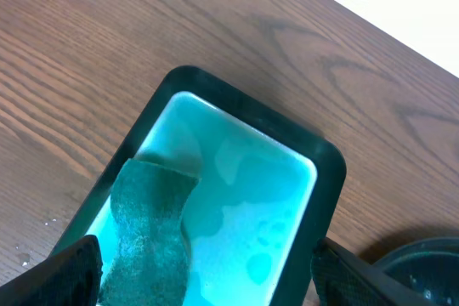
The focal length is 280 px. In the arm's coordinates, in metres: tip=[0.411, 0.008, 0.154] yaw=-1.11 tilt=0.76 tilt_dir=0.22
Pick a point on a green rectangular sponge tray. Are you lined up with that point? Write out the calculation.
Green rectangular sponge tray: pixel (269, 169)
Going straight down, the gripper lands at: (169, 239)
Gap right in the image ≈ 0.099 m
Gap up in the image ≈ 0.067 m
Image right, in the arm's axes = (cos(yaw), sin(yaw)) = (cos(-1.11), sin(-1.11)) = (0.445, -0.896)
Image up, in the arm's axes = (-sin(yaw), cos(yaw)) = (0.896, 0.445)
Move = gap right × image right + gap up × image up = 0.099 × (0.445, -0.896) + 0.067 × (0.896, 0.445) = (0.104, -0.059) m
Target = tip + move = (0.411, 0.008) + (0.104, -0.059) = (0.515, -0.051) m
Length of the move = √(0.104² + (-0.059)²) = 0.120 m
Lined up (within 0.02 m)? 0.120 ≥ 0.02, so no
